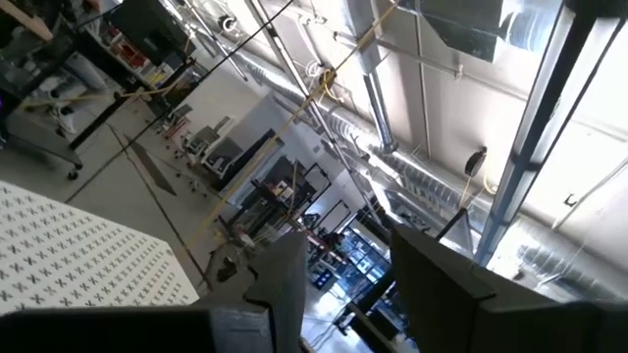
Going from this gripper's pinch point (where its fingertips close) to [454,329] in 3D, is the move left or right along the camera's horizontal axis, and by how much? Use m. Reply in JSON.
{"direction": "right", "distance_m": 0.019}

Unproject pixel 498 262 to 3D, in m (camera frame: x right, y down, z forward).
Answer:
(2.296, 1.035, 3.970)

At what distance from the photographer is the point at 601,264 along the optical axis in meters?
3.040

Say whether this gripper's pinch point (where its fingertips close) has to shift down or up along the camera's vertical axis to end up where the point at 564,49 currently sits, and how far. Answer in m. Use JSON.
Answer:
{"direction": "up", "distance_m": 0.588}

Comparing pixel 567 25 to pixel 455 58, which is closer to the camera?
pixel 567 25

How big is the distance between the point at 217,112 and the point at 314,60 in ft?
5.884

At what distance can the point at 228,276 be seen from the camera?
2.840 m

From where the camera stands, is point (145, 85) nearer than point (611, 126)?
No

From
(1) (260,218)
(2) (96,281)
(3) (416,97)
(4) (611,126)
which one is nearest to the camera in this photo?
(2) (96,281)

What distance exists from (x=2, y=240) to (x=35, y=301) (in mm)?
52

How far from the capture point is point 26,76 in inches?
85.73

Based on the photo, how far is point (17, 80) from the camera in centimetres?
209.2

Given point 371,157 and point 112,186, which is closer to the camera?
point 112,186

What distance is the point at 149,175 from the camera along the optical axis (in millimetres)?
4114

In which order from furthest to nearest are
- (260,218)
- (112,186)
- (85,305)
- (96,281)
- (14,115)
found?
1. (260,218)
2. (112,186)
3. (14,115)
4. (96,281)
5. (85,305)

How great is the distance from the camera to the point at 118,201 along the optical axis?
9.600 feet

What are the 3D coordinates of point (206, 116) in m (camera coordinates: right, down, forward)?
(-1.739, -1.011, 5.003)

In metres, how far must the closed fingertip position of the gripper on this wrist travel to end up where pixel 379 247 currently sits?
4.934

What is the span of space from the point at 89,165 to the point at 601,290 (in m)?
5.009

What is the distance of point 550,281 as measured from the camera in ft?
11.252

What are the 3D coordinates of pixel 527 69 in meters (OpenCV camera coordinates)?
(1.579, -0.833, 2.356)

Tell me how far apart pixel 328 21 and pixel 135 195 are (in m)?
2.774

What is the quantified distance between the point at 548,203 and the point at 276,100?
154.39 inches

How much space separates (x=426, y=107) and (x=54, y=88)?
11.831ft

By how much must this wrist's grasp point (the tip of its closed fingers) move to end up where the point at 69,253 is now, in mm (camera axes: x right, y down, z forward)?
(-197, 36, 128)

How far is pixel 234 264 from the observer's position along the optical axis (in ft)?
9.261

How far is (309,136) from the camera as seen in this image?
5.047m
